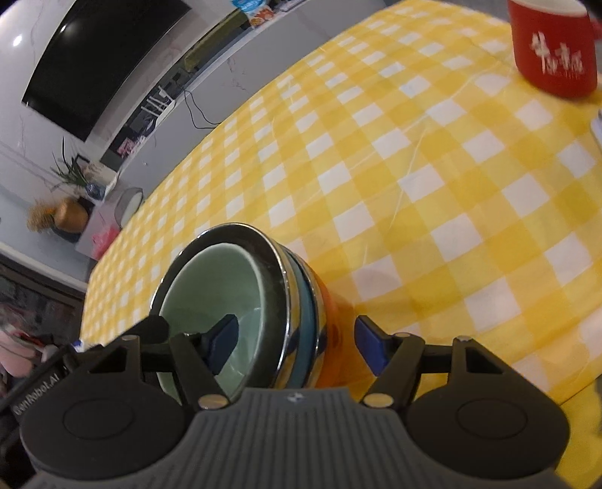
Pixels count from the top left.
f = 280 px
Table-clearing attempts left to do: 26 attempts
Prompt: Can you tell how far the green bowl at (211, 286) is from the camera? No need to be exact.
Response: approximately 0.17 m

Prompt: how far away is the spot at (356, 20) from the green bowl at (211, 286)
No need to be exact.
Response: approximately 1.73 m

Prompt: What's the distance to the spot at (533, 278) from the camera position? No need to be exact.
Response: approximately 0.13 m

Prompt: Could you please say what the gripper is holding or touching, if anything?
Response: The gripper's fingers are at the stack of bowls, though it is hard to tell whether they are gripping it firmly.

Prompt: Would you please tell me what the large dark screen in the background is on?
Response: The large dark screen is on the pale wall.

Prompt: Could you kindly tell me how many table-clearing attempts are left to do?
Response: There are 26 attempts left to do.

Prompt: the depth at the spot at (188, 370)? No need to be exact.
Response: approximately 0.07 m

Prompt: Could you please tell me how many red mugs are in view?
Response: There is one red mug in view.

